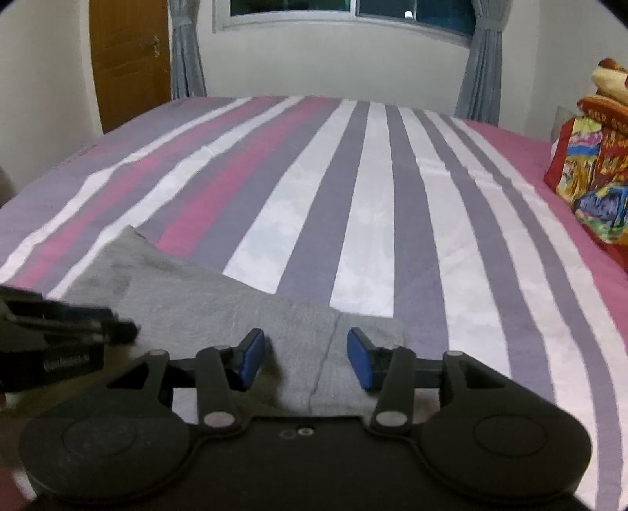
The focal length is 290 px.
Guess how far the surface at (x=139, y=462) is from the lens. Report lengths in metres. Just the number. 0.038
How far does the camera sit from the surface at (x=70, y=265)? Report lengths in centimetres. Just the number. 27.5
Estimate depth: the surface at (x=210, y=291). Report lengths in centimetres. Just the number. 18.5
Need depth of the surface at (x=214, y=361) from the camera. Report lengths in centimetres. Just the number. 8.4
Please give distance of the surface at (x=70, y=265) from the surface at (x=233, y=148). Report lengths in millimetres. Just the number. 375
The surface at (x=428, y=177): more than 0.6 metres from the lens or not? no
